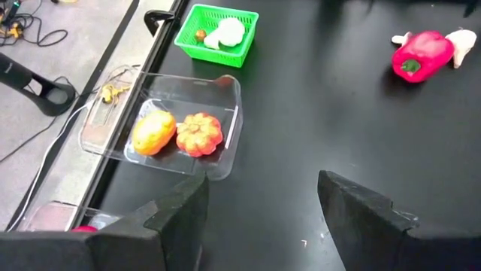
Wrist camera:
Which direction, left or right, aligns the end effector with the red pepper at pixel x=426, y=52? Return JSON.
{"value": "right"}

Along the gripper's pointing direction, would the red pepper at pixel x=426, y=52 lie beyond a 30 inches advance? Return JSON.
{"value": false}

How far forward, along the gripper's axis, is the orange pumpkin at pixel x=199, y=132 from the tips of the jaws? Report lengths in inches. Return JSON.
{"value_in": 11.8}

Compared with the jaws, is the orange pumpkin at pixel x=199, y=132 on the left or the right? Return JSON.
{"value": "left"}

